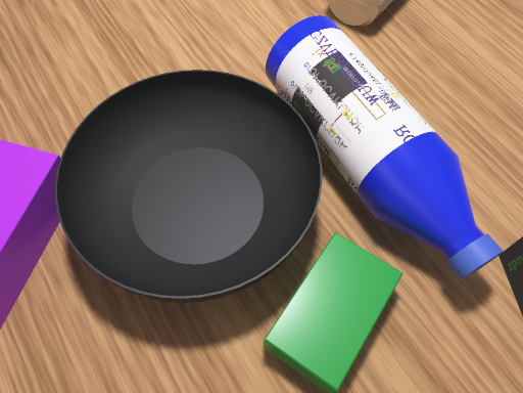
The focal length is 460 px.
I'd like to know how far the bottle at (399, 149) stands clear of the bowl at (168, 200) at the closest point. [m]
about 0.010 meters

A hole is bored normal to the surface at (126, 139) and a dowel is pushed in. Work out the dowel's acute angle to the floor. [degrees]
about 46 degrees

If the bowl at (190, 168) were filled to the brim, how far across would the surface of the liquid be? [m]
about 0.162 meters

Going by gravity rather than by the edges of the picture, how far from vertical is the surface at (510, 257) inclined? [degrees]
about 0 degrees

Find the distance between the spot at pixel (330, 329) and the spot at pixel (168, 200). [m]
about 0.143 meters

